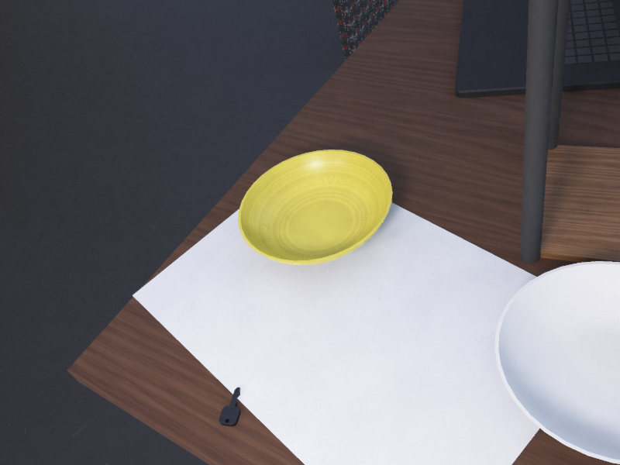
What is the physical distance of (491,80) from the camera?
0.801 metres

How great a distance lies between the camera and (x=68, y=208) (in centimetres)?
213.8

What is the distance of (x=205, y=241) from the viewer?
2.410 feet

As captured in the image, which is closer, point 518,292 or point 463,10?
point 518,292

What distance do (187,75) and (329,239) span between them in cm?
210.0

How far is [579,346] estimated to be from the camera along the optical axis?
52.7 centimetres

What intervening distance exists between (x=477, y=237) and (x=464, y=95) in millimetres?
251

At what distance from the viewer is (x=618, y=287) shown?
536mm

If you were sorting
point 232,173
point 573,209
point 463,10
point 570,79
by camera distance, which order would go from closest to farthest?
point 573,209 → point 570,79 → point 463,10 → point 232,173

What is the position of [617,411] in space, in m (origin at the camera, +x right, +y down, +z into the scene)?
(0.248, 0.145, 0.482)

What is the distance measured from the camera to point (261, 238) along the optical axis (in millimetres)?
689

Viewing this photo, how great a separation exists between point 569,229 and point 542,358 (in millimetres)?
154

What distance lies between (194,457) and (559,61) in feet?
3.807

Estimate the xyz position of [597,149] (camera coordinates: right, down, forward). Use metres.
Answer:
(0.325, -0.093, 0.676)

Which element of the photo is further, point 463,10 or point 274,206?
point 463,10

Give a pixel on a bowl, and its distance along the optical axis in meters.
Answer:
[315,207], 0.724 meters

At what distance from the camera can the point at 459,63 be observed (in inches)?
33.23

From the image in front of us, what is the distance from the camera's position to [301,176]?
2.440 ft
